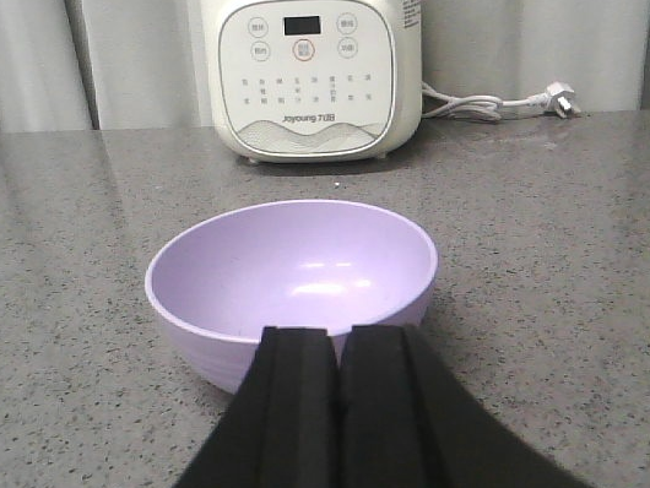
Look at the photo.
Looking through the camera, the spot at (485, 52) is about 26.3 inches away.
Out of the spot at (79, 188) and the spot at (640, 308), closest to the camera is the spot at (640, 308).
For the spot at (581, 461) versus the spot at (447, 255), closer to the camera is the spot at (581, 461).
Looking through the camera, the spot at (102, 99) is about 28.7 inches away.
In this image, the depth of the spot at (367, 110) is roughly 20.2 inches.
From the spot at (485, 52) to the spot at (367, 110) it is 9.2 inches.
